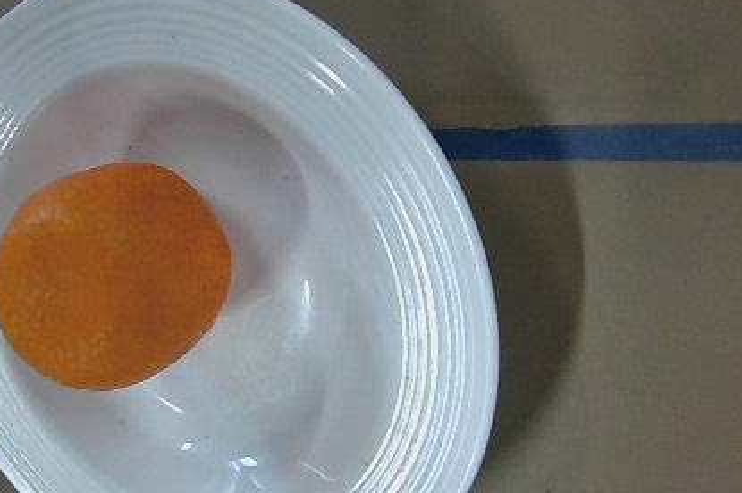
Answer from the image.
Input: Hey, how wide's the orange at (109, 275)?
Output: 0.074 m wide.
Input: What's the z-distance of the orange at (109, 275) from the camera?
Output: The depth is 0.237 m.
